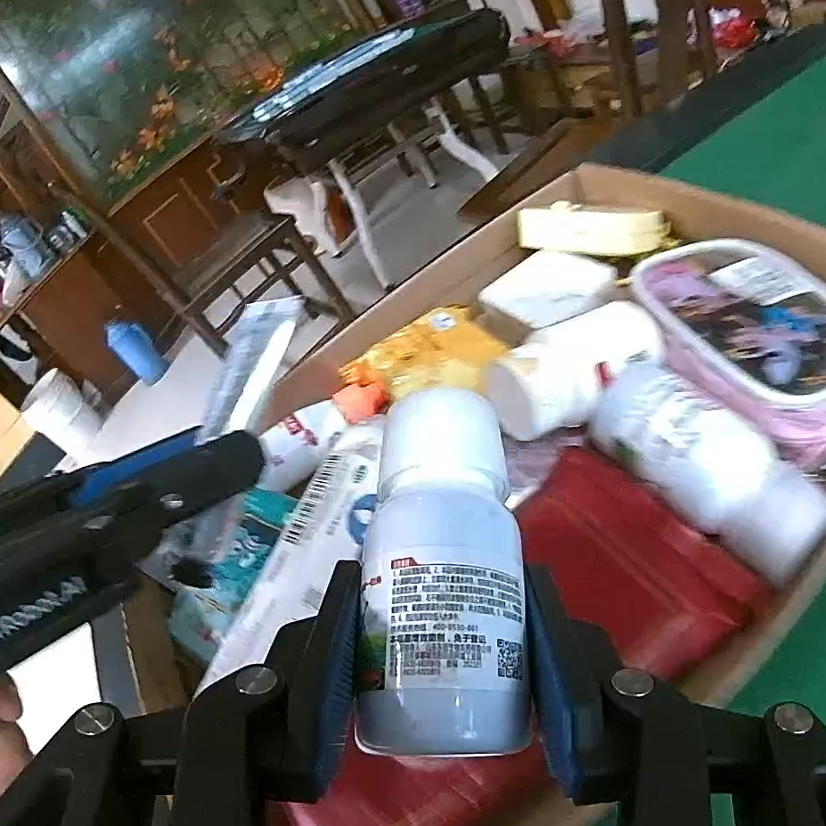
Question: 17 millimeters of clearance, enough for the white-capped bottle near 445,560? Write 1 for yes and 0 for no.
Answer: 0

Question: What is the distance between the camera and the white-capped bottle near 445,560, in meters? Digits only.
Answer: 0.099

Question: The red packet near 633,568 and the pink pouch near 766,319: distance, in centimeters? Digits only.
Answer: 9.3

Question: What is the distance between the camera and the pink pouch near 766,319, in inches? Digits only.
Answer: 6.0

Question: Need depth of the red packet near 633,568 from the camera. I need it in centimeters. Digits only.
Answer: 13.8

